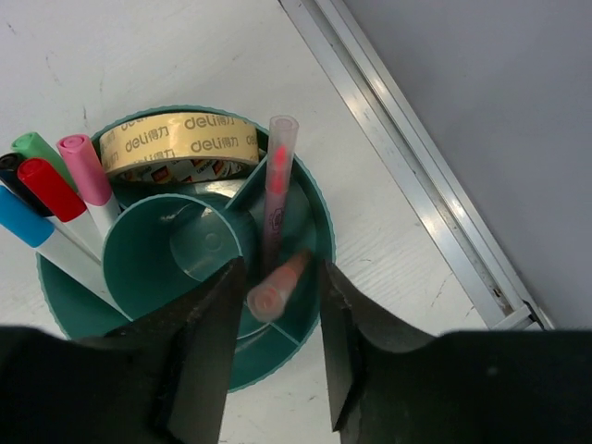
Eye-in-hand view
1. Point (500,248) from point (220,190), distance in centimeters?
I get 24.2 centimeters.
2. Point (252,145) from point (281,352), distance in centimeters?
I get 10.7 centimeters.
3. Point (83,404) from point (177,157), distance in centimeters?
I get 11.7 centimeters.
4. Is the gap between the camera and point (281,352) smaller than 8 centimeters? Return a boolean.
False
5. what is distance of point (252,145) to the camera
Answer in centimeters.
Looks like 17.0 centimeters.
6. Compute the depth of point (515,79) in camera coordinates. Answer in centimeters.
Somewhere near 19.4 centimeters.
